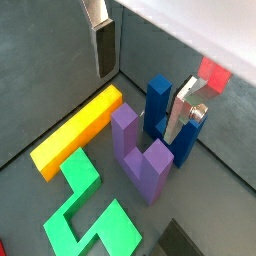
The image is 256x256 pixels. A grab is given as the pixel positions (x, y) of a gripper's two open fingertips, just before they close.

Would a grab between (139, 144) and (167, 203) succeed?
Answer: Yes

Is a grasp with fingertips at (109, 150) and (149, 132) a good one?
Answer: Yes

